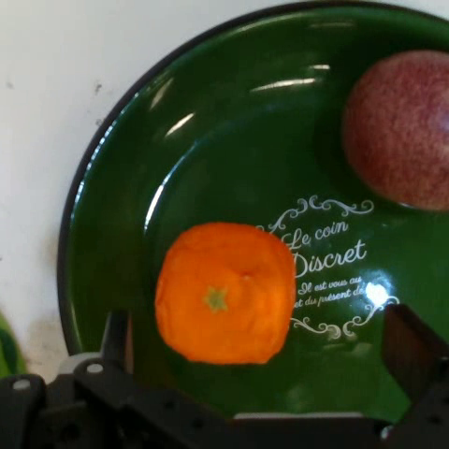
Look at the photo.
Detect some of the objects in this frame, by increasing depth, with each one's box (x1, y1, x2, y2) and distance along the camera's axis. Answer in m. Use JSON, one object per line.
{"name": "red apple", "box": [343, 51, 449, 210], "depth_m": 0.209}
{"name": "orange persimmon", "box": [155, 223, 296, 364], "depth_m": 0.215}
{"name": "green plate", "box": [58, 2, 449, 420], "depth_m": 0.266}

